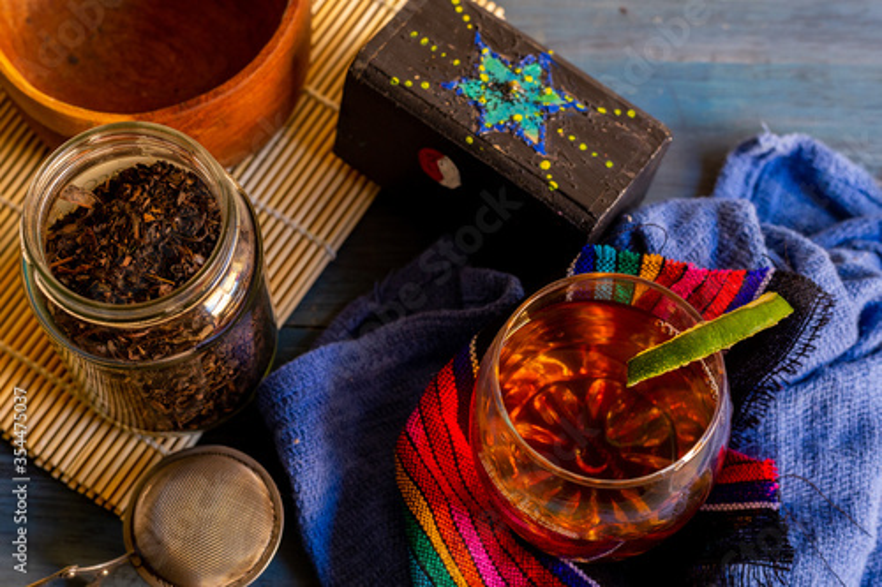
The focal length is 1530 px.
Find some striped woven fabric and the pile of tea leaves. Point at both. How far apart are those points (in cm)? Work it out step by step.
Striped woven fabric: at (494, 547), depth ≈ 58.5 cm
Pile of tea leaves: at (134, 235), depth ≈ 55.1 cm
Offset in the image plane ≈ 17.7 cm
Depth offset = 58.5 − 55.1 = 3.4 cm
Distance = √(offset in the image plane² + depth offset²) = √(17.7² + 3.4²) = 18.0 cm
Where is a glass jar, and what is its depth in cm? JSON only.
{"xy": [173, 326], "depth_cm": 55.1}
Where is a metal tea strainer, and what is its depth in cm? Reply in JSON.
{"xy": [198, 522], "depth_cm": 60.6}
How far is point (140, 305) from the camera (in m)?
0.526
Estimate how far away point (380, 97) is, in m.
0.610
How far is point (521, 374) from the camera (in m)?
0.561
